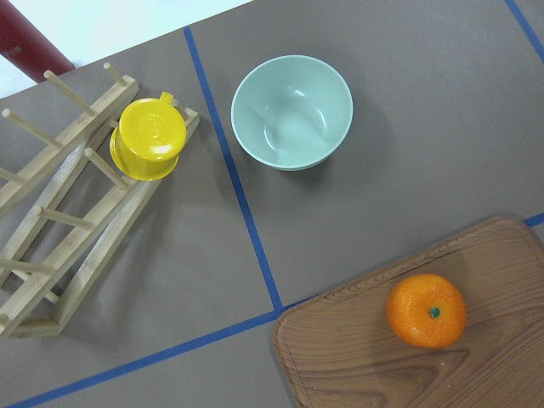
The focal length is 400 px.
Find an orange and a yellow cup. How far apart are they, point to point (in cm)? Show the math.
Orange: pixel (427, 310), depth ~ 36.7 cm
Yellow cup: pixel (149, 140), depth ~ 37.8 cm
Difference across the image ~ 30.6 cm
Depth difference = 37.8 - 36.7 = 1.1 cm
Straight-line distance = sqrt(difference across the image**2 + depth difference**2) = sqrt(30.6**2 + 1.1**2) = 30.6 cm
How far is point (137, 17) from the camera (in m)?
0.634
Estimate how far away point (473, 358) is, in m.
0.398
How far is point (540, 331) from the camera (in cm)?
39.7
